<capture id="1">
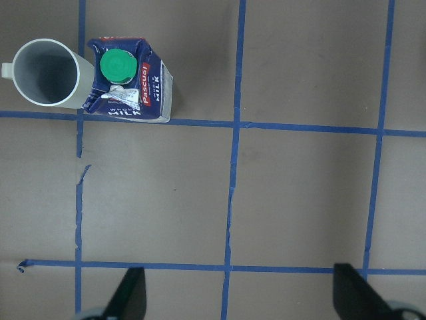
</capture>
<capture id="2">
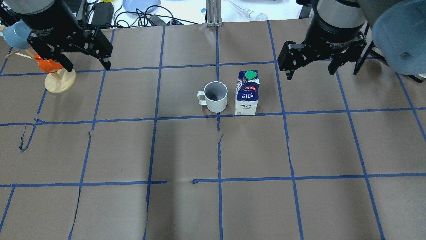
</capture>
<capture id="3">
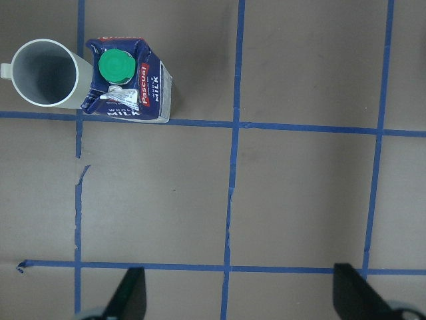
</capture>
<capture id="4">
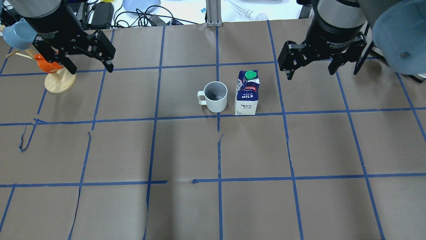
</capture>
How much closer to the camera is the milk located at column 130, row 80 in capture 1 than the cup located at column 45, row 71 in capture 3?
0.150 m

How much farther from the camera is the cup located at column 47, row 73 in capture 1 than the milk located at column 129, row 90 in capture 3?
0.159 m

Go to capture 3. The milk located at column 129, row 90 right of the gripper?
nope

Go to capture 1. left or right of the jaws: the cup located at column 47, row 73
left

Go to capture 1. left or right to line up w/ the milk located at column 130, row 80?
left

